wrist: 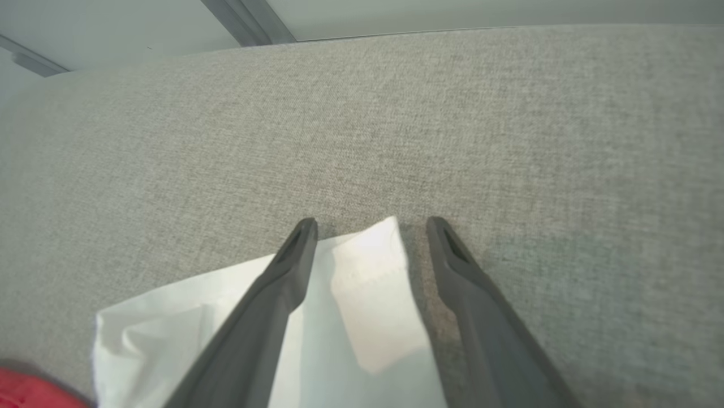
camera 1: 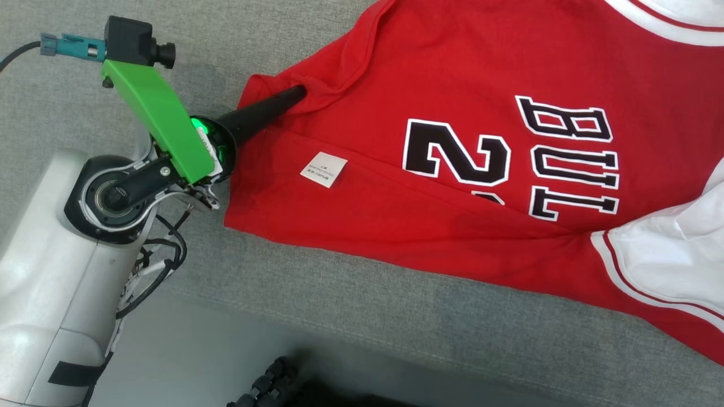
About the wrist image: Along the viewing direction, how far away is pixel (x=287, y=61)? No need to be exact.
Around 0.15 metres.
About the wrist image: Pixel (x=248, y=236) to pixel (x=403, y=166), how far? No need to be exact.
Around 0.07 metres.
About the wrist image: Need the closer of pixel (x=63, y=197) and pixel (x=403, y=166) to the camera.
Pixel (x=403, y=166).
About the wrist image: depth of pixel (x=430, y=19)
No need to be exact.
Around 0.41 metres.
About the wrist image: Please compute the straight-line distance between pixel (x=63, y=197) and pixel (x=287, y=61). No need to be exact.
Around 0.18 metres.
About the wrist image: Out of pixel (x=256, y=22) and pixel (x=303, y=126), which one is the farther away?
Pixel (x=256, y=22).
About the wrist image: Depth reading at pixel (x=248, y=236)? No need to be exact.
Around 0.12 metres.
